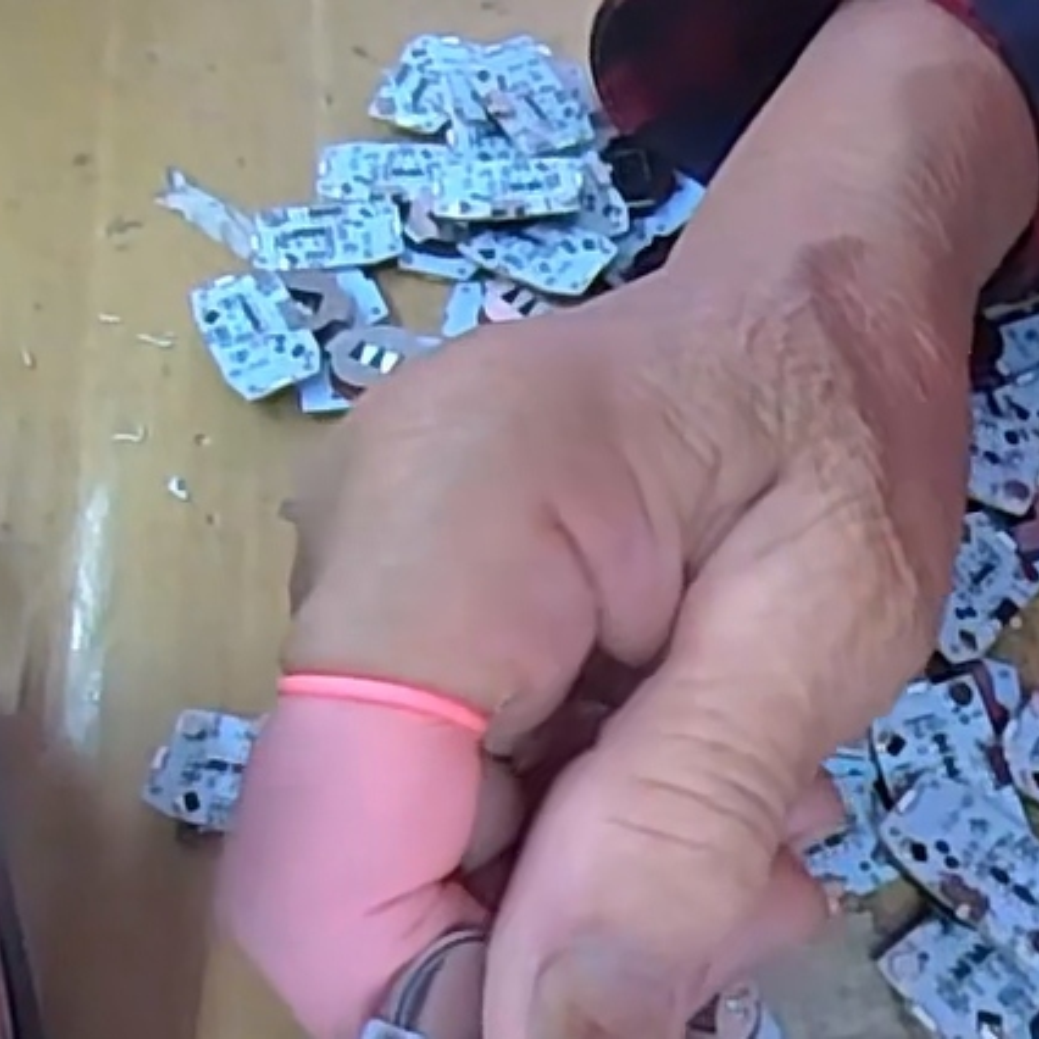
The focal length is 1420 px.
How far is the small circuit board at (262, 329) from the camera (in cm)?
27.1
